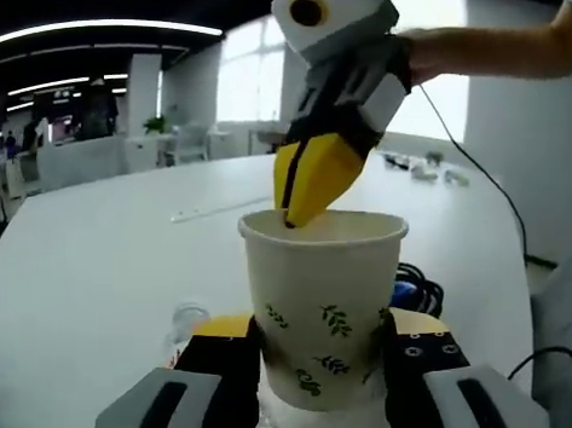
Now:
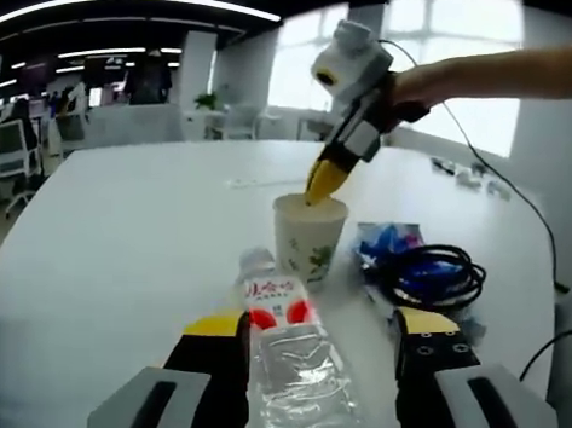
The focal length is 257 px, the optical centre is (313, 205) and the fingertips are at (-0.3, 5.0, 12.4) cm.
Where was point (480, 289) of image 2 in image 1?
[440, 306]
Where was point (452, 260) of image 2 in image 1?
[408, 279]
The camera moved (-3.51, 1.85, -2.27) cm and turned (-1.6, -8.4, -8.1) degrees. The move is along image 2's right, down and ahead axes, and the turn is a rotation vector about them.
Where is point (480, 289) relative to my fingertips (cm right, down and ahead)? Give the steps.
Same point in image 1: (440, 306)
Lens distortion: significant, but it mostly cancels in the depth
Without the rotation = (440, 306) rotated by (1.6, 8.4, 8.1) degrees = (472, 327)
Disparity in y = 327 - 289 = 38 px
Pixels from centre = 327 - 205 = 122 px
Depth = (focal length · move down - pixels from centre · move ahead) / disparity = (257 · 1.85 - 122 · (-2.27)) / 38 = (475.45 - (-276.94)) / 38 = 752.39 / 38 = 19.8 cm
Right of the camera ≈ 16.0 cm
Down from the camera ≈ 8.0 cm
Offset = (right, down, depth) - fingertips = (16.0, 8.0, 19.8) - (-0.3, 5.0, 12.4) = (16.3, 3.0, 7.4) cm
Would the fingertips close on that exact spot? no
